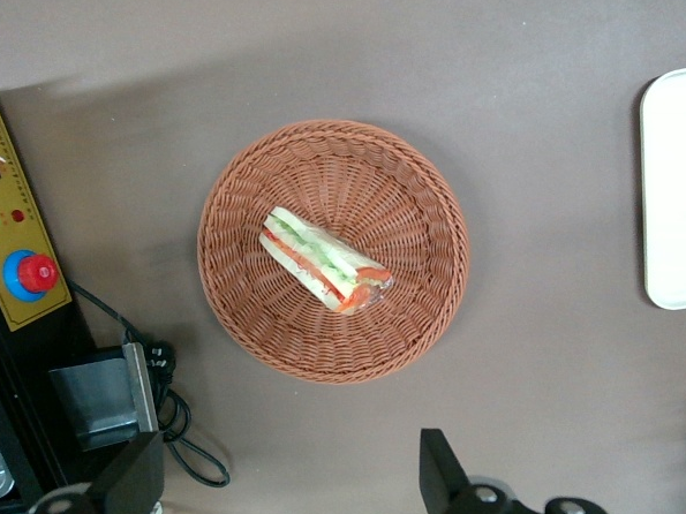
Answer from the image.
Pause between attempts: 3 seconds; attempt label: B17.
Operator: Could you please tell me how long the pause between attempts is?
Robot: The pause between attempts is 3 seconds.
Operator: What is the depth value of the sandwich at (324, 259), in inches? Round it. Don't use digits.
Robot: Seventeen inches.
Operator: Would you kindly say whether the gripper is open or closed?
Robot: The gripper is open, with its two dark fingers well apart.
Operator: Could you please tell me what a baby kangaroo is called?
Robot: A baby kangaroo is called a joey.
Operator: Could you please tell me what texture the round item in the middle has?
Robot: A woven, wicker-like texture
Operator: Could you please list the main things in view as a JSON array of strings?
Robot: ["basket", "sandwich", "white tray", "black cable", "yellow panel with a red button", "gripper fingers"]
